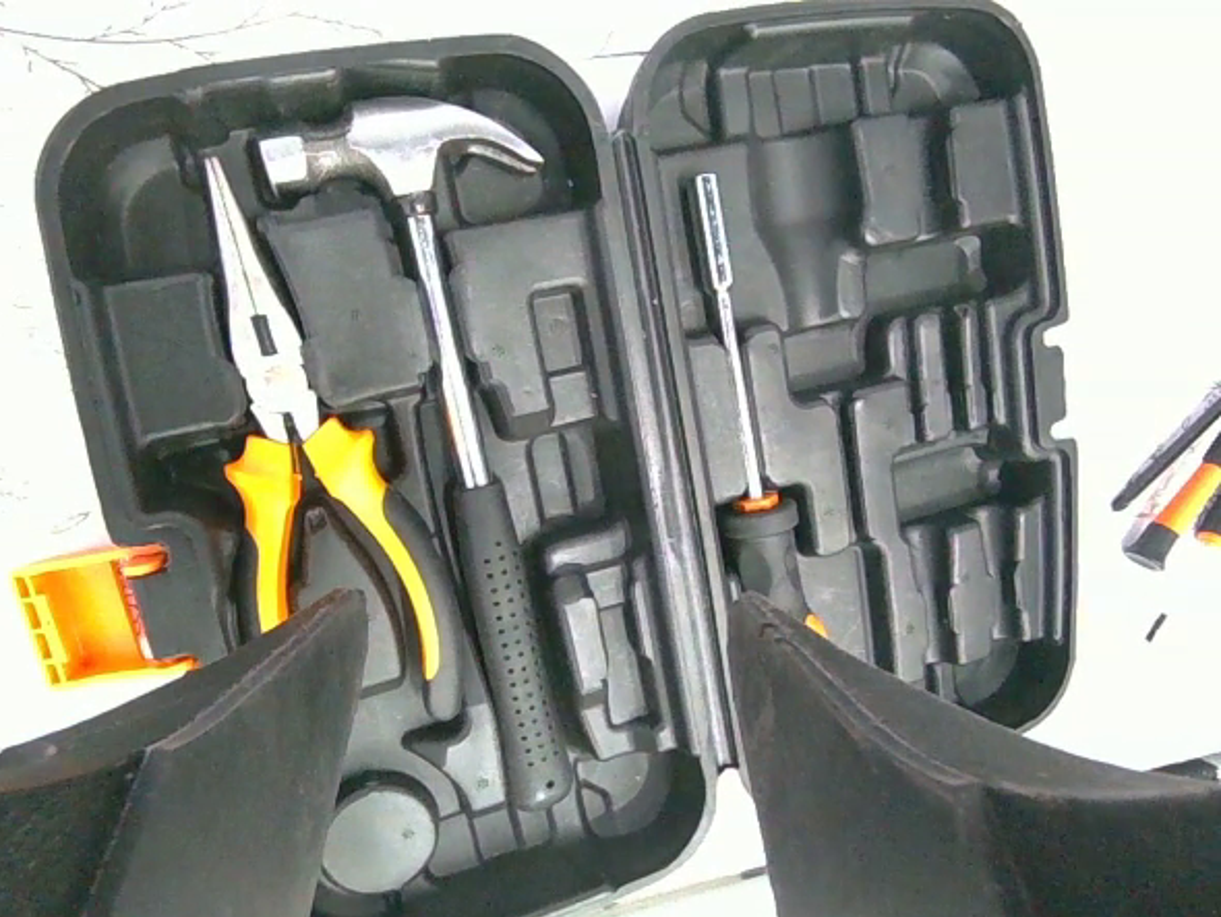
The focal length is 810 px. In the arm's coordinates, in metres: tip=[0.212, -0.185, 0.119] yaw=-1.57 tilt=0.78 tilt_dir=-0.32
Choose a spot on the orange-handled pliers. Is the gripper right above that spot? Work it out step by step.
Orange-handled pliers: pixel (261, 330)
Spot straight below the gripper: (456, 529)
Error right in the picture ≈ -0.051 m
Error up in the picture ≈ 0.055 m
Picture right, in the arm's axes = (cos(yaw), sin(yaw)) = (cos(-1.57), sin(-1.57)) = (0.001, -1.000)
Picture up, in the arm's axes = (-sin(yaw), cos(yaw)) = (1.000, 0.001)
Move = error right · picture right + error up · picture up = -0.051 · (0.001, -1.000) + 0.055 · (1.000, 0.001) = (0.055, 0.051) m
New position = tip + move = (0.212, -0.185) + (0.055, 0.051) = (0.267, -0.134) m
Length of the move = √(0.055² + 0.051²) = 0.075 m
Lined up (within 0.02 m)? 0.075 ≥ 0.02, so no
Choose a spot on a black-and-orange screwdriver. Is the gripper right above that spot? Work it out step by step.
Black-and-orange screwdriver: pixel (758, 522)
Spot straight below the gripper: (456, 529)
Error right in the picture ≈ 0.094 m
Error up in the picture ≈ -0.001 m
Picture right, in the arm's axes = (cos(yaw), sin(yaw)) = (cos(-1.57), sin(-1.57)) = (0.001, -1.000)
Picture up, in the arm's axes = (-sin(yaw), cos(yaw)) = (1.000, 0.001)
Move = error right · picture right + error up · picture up = 0.094 · (0.001, -1.000) + (-0.001) · (1.000, 0.001) = (-0.001, -0.094) m
New position = tip + move = (0.212, -0.185) + (-0.001, -0.094) = (0.211, -0.279) m
Length of the move = √((-0.001)² + (-0.094)²) = 0.094 m
Lined up (within 0.02 m)? 0.094 ≥ 0.02, so no
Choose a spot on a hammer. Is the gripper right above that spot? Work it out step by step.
Hammer: pixel (385, 143)
Spot straight below the gripper: (456, 529)
Error right in the picture ≈ -0.018 m
Error up in the picture ≈ 0.104 m
Picture right, in the arm's axes = (cos(yaw), sin(yaw)) = (cos(-1.57), sin(-1.57)) = (0.001, -1.000)
Picture up, in the arm's axes = (-sin(yaw), cos(yaw)) = (1.000, 0.001)
Move = error right · picture right + error up · picture up = -0.018 · (0.001, -1.000) + 0.104 · (1.000, 0.001) = (0.104, 0.018) m
New position = tip + move = (0.212, -0.185) + (0.104, 0.018) = (0.316, -0.167) m
Length of the move = √(0.104² + 0.018²) = 0.106 m
Lined up (within 0.02 m)? 0.106 ≥ 0.02, so no
